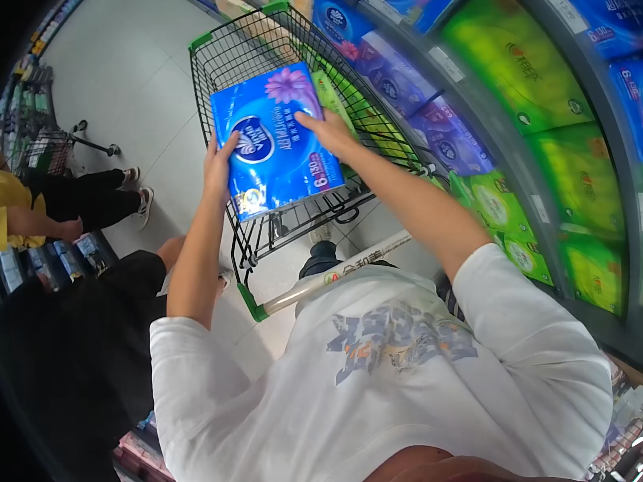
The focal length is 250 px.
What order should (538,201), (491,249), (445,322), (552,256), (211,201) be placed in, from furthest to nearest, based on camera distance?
1. (552,256)
2. (538,201)
3. (211,201)
4. (445,322)
5. (491,249)

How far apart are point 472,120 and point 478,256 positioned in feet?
1.58

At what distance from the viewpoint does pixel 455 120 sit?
0.55m

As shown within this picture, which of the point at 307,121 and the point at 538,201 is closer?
the point at 307,121

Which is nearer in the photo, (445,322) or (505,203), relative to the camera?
(445,322)

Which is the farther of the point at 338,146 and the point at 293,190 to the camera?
the point at 293,190

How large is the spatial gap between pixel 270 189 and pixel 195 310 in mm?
233

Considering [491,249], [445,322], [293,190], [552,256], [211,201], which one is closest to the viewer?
[491,249]

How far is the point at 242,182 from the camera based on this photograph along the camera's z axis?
0.41 meters

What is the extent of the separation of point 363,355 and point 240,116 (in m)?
0.43

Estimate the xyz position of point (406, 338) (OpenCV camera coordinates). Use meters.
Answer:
(0.105, 0.124, 0.281)

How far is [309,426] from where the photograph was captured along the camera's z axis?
166mm

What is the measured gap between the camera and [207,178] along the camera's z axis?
0.38 meters

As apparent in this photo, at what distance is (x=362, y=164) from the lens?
0.35m

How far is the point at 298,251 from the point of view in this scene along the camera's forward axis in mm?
1338

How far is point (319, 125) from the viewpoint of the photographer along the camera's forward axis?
377mm

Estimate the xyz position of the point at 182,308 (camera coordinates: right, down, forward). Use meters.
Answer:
(-0.197, 0.091, 0.298)

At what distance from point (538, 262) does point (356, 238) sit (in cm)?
93.3

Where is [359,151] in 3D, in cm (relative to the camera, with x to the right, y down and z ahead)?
(5.6, -13.6, 35.5)

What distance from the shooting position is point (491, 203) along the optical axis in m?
0.70

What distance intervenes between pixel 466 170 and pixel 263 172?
2.072 ft

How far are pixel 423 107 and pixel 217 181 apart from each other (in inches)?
23.06

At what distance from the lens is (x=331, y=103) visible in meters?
0.60
